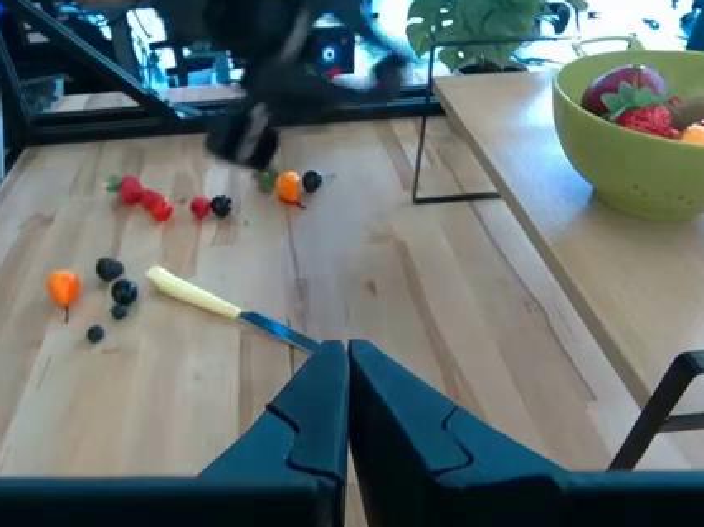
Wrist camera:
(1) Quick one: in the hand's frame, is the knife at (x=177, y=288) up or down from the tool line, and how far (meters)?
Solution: 0.132 meters down
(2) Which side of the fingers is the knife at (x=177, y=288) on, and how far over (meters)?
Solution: 0.132 meters left
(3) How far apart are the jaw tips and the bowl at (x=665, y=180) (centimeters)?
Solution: 26.4 centimeters
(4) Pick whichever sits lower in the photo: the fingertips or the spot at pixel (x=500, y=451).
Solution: the spot at pixel (x=500, y=451)
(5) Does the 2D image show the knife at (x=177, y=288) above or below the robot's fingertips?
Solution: above
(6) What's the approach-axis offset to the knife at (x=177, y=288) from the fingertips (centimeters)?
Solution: 37.9 centimeters
